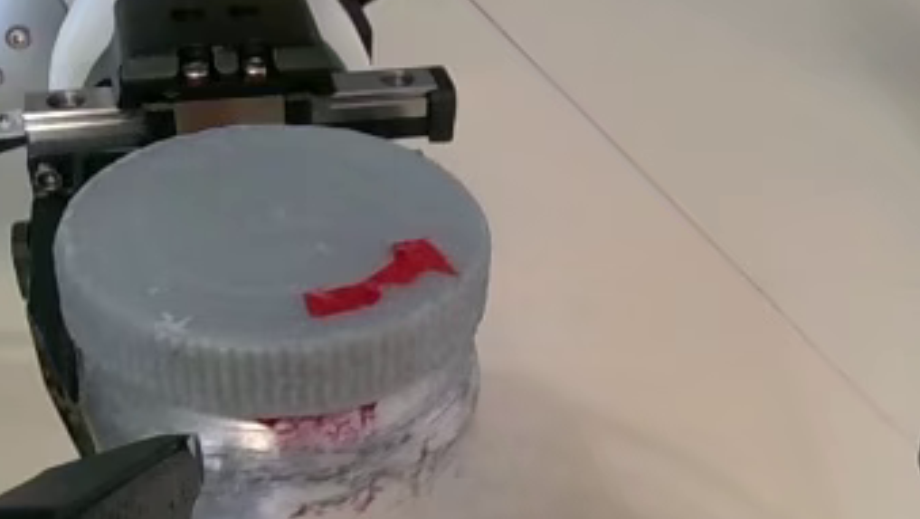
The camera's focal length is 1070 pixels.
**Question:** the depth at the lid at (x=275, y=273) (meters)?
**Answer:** 0.120 meters.

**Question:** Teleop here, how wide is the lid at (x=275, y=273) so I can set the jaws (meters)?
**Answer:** 0.047 meters.

